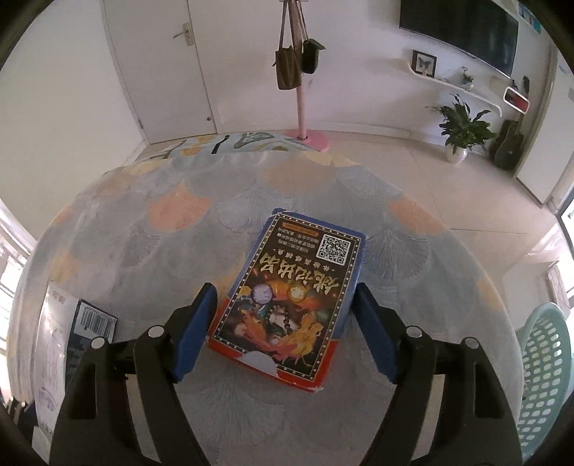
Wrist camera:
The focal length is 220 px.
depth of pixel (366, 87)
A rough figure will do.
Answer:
About 48 inches
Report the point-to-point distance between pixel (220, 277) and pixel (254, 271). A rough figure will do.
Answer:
About 1 inch
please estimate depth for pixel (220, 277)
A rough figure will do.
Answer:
About 5 inches
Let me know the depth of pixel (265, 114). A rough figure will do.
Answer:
About 59 inches
